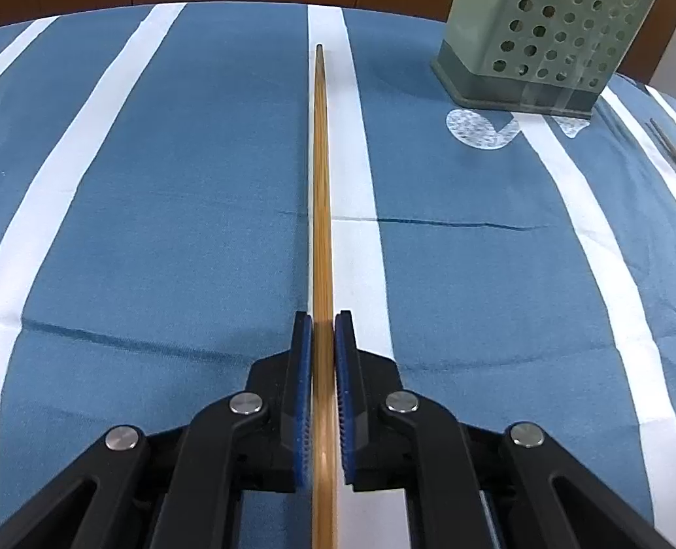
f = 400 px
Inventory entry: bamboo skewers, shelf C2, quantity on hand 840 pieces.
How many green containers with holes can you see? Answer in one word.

One

i need the depth for the spot near (x=129, y=191)
(Unit: inches)

6.1

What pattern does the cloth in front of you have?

The cloth is blue with white stripes.

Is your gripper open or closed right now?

Closed on a thin stick

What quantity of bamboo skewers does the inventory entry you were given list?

The entry lists 840 pieces of bamboo skewers.

Depth-wise, the perforated green utensil holder near (x=554, y=21) or point (x=492, y=105): which comes first?

perforated green utensil holder near (x=554, y=21)

What's the camera's distance to the long wooden chopstick near (x=323, y=204) (inches)?

6.2

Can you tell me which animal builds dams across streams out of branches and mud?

Beavers build dams across streams out of branches and mud.

